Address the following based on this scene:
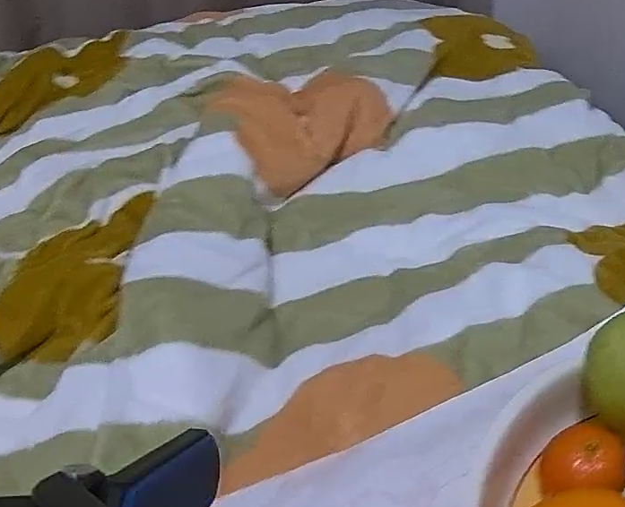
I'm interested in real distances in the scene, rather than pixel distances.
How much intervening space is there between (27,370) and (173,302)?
0.16m

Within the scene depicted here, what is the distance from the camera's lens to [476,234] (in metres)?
0.67

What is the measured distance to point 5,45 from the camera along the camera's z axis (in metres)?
1.14

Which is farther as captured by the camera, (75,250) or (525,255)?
(75,250)

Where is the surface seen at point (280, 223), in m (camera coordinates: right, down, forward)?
(-0.034, -0.031, 0.707)

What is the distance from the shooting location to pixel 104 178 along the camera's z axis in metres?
0.74

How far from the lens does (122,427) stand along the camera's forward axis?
1.544ft

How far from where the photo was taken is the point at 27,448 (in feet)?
1.65

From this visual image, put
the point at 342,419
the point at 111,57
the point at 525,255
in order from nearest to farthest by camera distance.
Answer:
the point at 342,419, the point at 525,255, the point at 111,57

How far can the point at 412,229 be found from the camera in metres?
0.69

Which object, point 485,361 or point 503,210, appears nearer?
point 485,361

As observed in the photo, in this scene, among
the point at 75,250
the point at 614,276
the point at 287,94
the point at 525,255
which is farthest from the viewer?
the point at 287,94

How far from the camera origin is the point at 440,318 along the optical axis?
554 mm

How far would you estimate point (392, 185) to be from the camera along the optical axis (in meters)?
0.75

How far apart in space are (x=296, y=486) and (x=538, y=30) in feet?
3.53

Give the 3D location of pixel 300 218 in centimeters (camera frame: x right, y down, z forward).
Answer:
(-1.3, -3.7, 71.5)

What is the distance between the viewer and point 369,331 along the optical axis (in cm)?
57.9

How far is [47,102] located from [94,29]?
0.36 m

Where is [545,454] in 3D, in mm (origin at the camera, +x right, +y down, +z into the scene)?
(93, 82, 251)

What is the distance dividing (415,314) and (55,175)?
1.507 ft

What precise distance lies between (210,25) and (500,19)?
1.882 feet

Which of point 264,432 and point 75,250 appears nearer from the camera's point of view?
point 264,432

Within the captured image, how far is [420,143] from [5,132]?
56.9 cm
